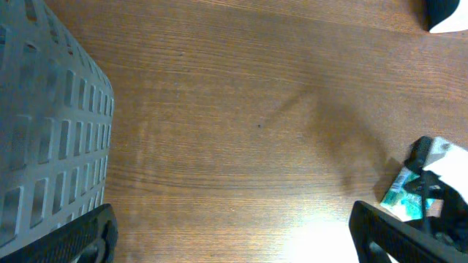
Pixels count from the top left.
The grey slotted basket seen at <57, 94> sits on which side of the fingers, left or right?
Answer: My answer: left.
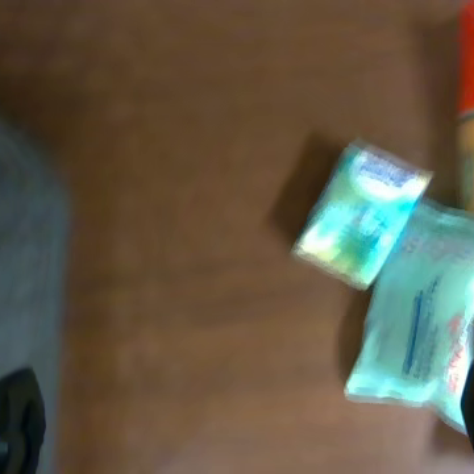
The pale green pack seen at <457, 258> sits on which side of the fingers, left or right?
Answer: My answer: right.
